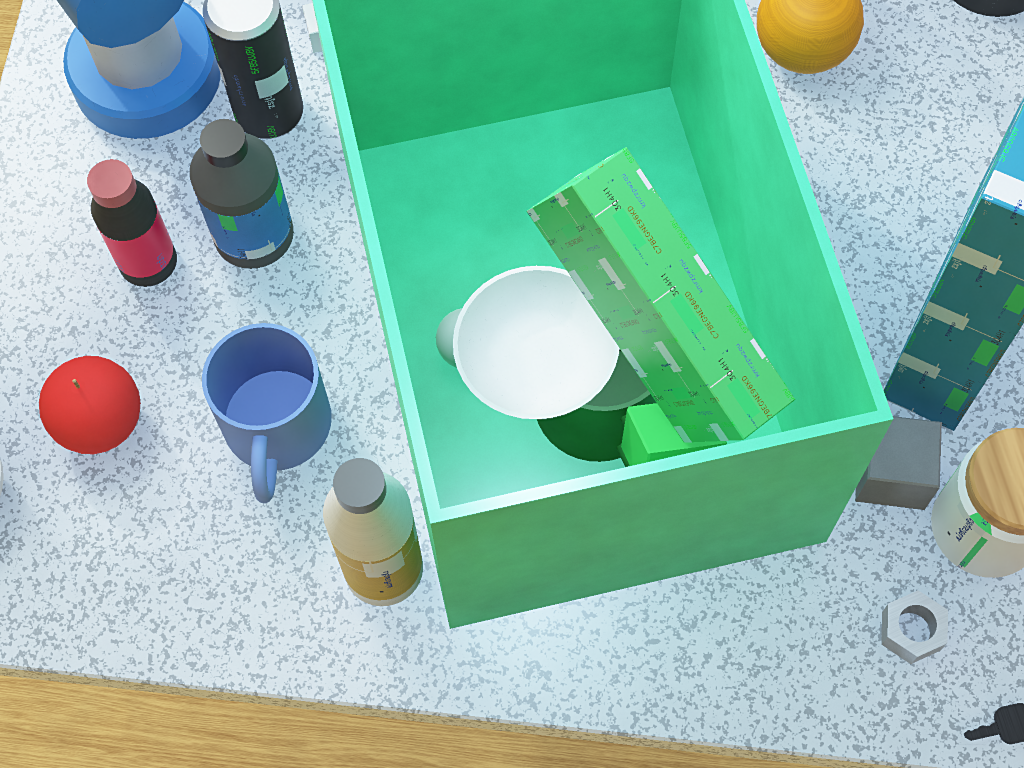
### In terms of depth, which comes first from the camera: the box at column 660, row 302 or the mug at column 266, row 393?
Depth-wise, of the box at column 660, row 302 and the mug at column 266, row 393, the nearer is the box.

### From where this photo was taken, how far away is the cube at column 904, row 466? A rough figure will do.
From the viewpoint of this photo, the cube at column 904, row 466 is 106 centimeters away.

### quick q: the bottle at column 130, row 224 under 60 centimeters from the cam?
No

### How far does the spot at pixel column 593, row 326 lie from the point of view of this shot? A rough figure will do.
The photo places the spot at pixel column 593, row 326 at a depth of 103 centimeters.

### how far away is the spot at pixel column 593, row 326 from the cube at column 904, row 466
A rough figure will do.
distance from the cube at column 904, row 466 to the spot at pixel column 593, row 326 is roughly 23 centimeters

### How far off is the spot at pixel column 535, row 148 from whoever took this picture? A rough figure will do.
Measured from the camera, the spot at pixel column 535, row 148 is 121 centimeters away.

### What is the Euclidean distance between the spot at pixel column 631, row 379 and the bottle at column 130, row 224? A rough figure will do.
Going straight from the spot at pixel column 631, row 379 to the bottle at column 130, row 224 covers 36 centimeters.

